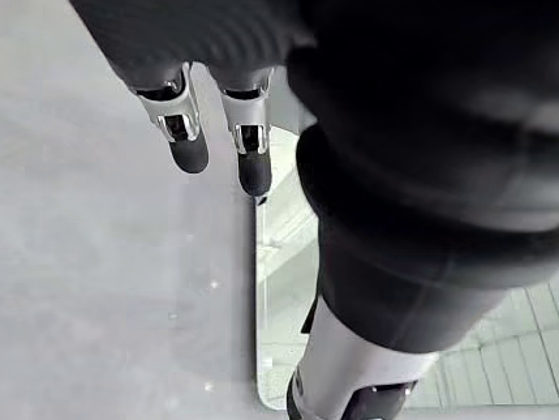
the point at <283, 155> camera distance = 29.9 cm
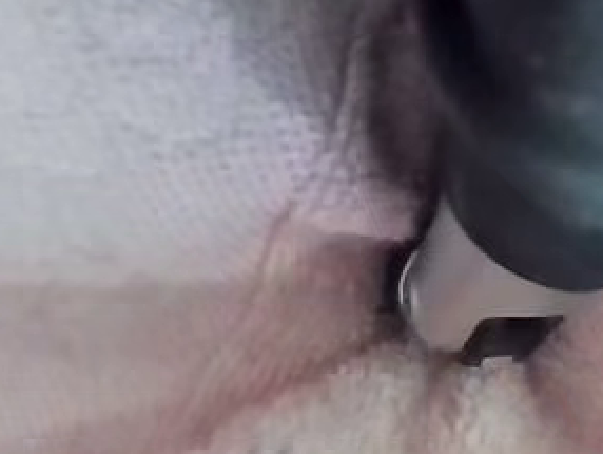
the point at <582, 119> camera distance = 6.3 cm
